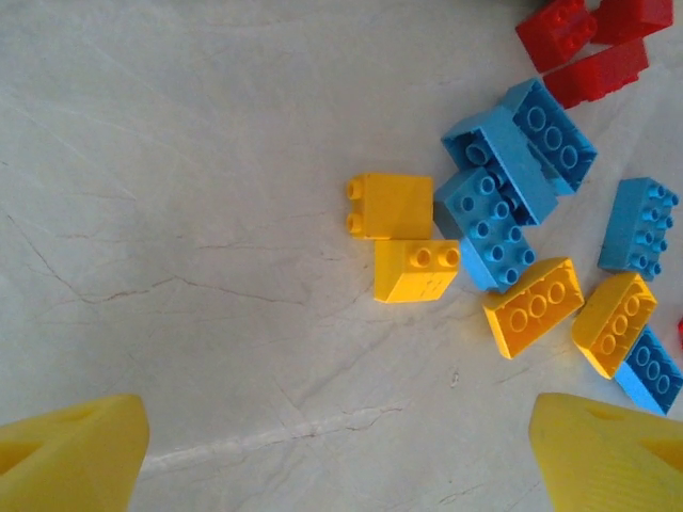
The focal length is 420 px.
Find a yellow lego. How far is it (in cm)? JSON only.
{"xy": [546, 296], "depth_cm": 24.0}
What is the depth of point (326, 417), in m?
0.21
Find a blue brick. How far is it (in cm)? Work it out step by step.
Location: (473, 216)
Edge pixels: (451, 178), (514, 283)
Apparent span = sqrt((514 - 451)^2 + (283 - 178)^2) = 122 px
Real span: about 6.7 cm
Distance from the camera = focal length * real span / apparent span = 420 * 6.7 / 122 = 23.1 cm
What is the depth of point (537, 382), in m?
0.27
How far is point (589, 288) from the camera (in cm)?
28.2
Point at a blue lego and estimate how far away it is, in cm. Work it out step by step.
Location: (648, 376)
Edge pixels: (635, 402), (666, 353)
Apparent span = sqrt((666 - 635)^2 + (402 - 353)^2) = 58 px
Real span: about 4.1 cm
Distance from the camera = focal length * real span / apparent span = 420 * 4.1 / 58 = 29.7 cm
